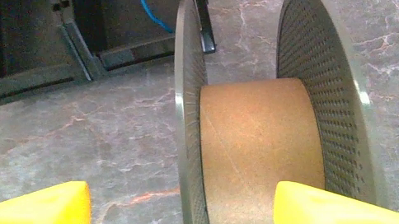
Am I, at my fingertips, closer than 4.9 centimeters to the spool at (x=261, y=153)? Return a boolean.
false
